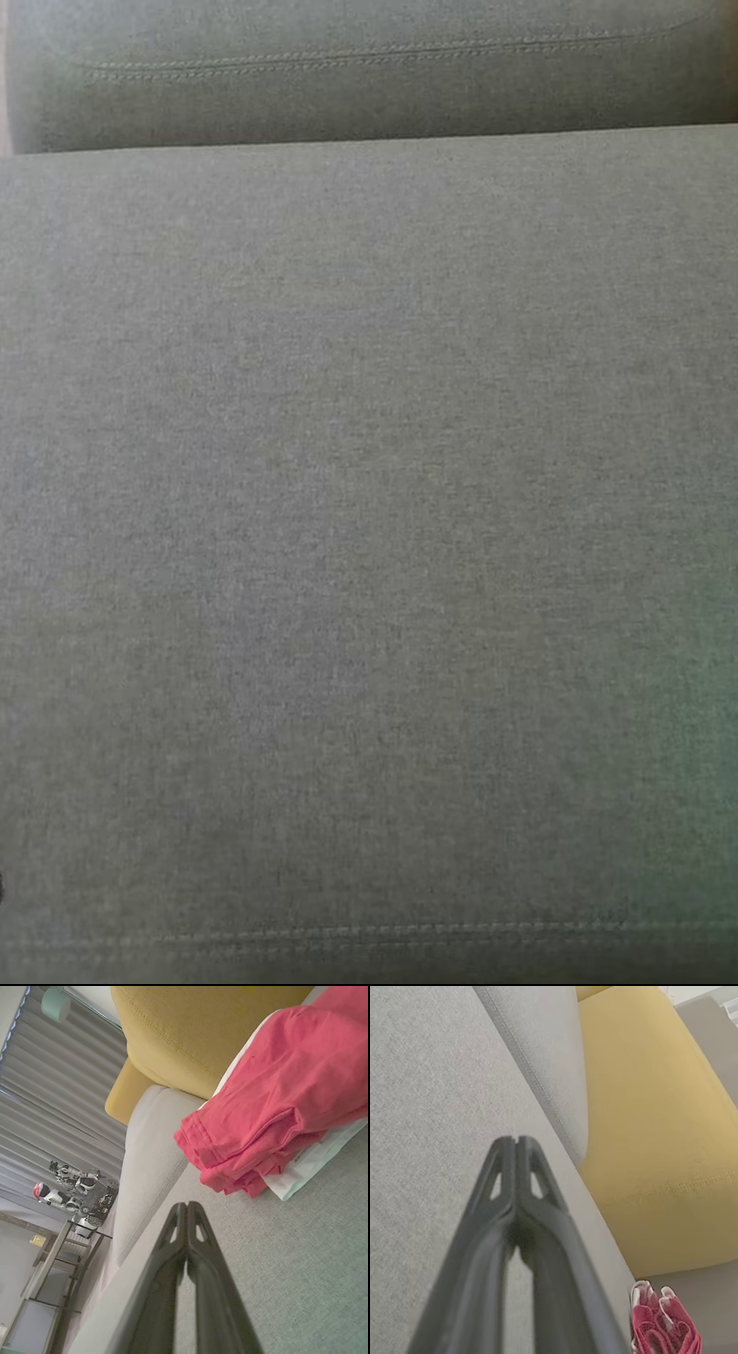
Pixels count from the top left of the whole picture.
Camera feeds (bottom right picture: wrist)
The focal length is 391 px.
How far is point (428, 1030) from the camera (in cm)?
28.5
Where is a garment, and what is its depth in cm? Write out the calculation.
Pixel: (665, 1336)
Opposite edges: (631, 1333), (697, 1331)
Apparent size = √((697 − 631)² + (1333 − 1331)²) = 66 px
Actual size ≈ 7.9 cm
Distance from the camera = focal length × actual size / apparent size = 391 × 7.9 / 66 = 46.8 cm
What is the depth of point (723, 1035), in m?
1.562
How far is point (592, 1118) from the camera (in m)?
1.019
